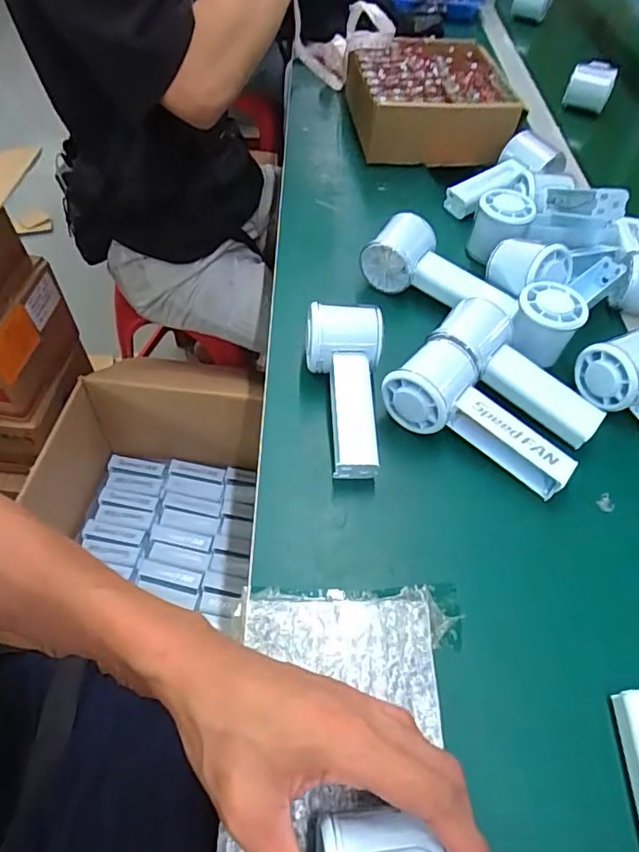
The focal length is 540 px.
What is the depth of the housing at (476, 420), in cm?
42.1
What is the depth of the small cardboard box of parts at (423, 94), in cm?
69.7
